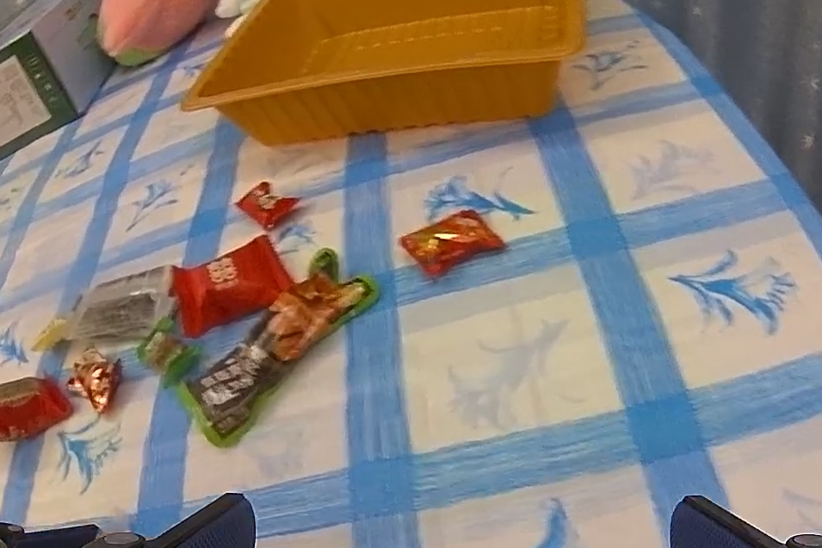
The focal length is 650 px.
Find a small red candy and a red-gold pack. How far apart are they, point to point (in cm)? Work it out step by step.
Small red candy: at (456, 238), depth ≈ 32.6 cm
Red-gold pack: at (217, 292), depth ≈ 33.3 cm
Offset in the image plane ≈ 13.3 cm
Depth offset = 33.3 - 32.6 = 0.7 cm
Total distance = sqrt(offset in the image plane^2 + depth offset^2) = sqrt(13.3^2 + 0.7^2) = 13.3 cm
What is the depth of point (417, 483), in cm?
26.5
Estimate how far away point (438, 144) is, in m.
0.405
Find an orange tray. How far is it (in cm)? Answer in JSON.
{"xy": [452, 32], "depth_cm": 48.8}
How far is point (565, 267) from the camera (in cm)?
31.7
